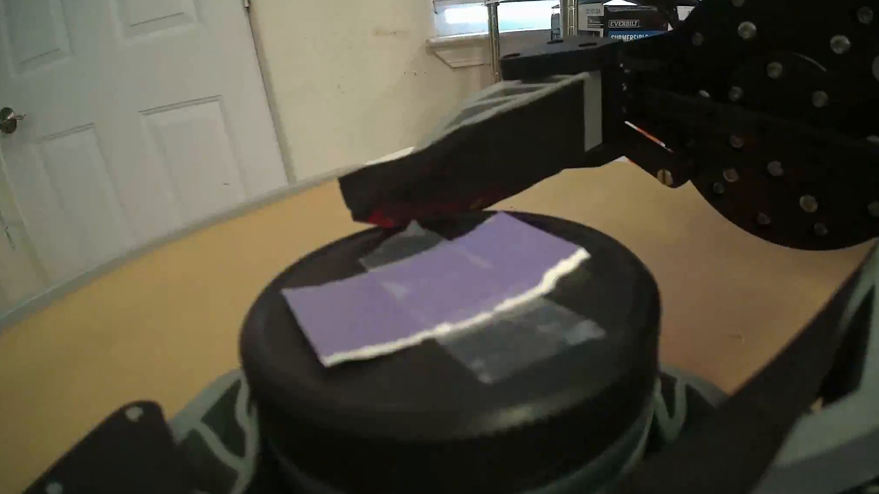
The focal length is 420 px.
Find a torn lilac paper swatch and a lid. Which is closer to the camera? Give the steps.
Torn lilac paper swatch: pixel (455, 286), depth ≈ 7.5 cm
Lid: pixel (405, 429), depth ≈ 5.0 cm
Compare the depths: 5.0 < 7.5
Closer: lid
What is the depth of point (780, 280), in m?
0.203
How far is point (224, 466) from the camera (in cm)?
6.3
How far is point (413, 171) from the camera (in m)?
0.099
